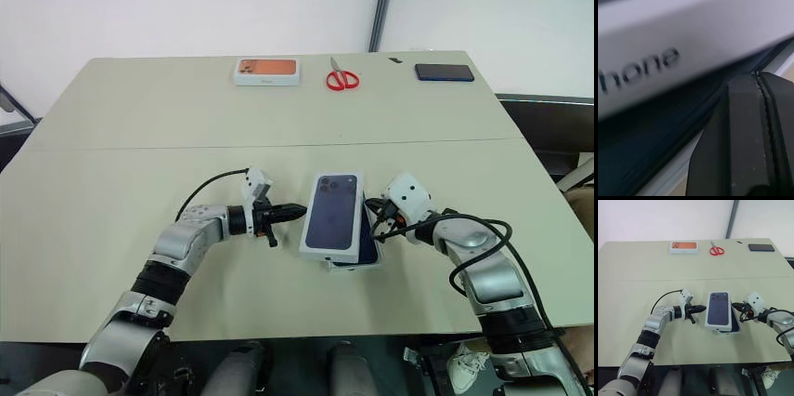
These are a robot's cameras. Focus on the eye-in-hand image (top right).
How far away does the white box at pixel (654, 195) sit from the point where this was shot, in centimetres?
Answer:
9.4
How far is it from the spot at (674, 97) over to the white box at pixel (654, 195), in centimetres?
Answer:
2.7
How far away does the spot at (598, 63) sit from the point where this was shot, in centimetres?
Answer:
8.3
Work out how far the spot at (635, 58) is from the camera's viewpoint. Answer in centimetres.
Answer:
8.7
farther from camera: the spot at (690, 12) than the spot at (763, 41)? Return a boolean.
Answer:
false
